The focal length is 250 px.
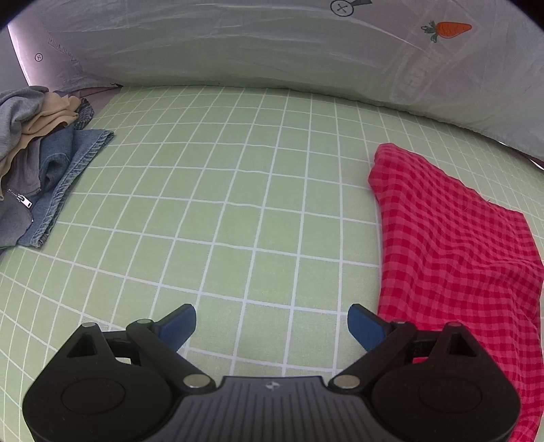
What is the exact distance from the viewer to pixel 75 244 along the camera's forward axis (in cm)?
22.3

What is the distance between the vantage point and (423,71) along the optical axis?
0.253 m

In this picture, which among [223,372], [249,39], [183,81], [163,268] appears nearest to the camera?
[223,372]

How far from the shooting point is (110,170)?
278mm

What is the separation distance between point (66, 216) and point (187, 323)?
0.861ft

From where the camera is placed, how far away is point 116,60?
313mm

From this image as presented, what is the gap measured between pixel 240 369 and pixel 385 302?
0.128 m

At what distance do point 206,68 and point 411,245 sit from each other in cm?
40.0

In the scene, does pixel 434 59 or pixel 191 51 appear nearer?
pixel 434 59

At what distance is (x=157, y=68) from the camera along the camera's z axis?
33.8 centimetres

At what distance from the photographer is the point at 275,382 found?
0.060 meters

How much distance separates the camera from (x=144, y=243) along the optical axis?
22.6 cm

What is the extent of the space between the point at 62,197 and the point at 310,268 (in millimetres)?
327

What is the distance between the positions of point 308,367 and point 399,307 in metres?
0.088

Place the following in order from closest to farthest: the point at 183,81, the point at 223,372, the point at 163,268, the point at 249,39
the point at 223,372 < the point at 163,268 < the point at 249,39 < the point at 183,81

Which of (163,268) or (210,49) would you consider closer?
(163,268)

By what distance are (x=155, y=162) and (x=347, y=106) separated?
1.012 feet

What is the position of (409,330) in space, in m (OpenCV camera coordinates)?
(0.054, 0.033, 0.085)

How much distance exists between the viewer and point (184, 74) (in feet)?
1.164

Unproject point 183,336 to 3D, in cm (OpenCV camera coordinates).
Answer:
(-4.3, 4.4, 11.4)

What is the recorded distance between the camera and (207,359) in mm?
177

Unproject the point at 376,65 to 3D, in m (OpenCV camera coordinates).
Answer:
(0.149, -0.258, 0.269)

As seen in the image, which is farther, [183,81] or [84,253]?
[183,81]
